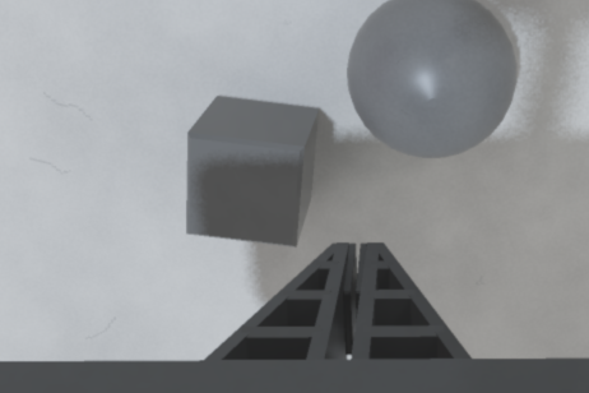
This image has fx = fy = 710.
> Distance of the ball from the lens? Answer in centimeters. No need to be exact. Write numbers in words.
Sixteen centimetres.
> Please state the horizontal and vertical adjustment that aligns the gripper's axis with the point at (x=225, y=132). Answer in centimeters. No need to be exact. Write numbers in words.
Left: four centimetres and up: two centimetres.
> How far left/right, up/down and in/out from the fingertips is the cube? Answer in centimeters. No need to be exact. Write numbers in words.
Left: three centimetres, up: one centimetre and forward: three centimetres.
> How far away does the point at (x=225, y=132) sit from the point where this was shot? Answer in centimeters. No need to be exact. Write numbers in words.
Eighteen centimetres.
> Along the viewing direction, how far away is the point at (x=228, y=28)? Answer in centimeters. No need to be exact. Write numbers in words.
Twenty centimetres.
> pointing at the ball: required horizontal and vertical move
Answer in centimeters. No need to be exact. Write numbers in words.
Right: two centimetres and up: four centimetres.
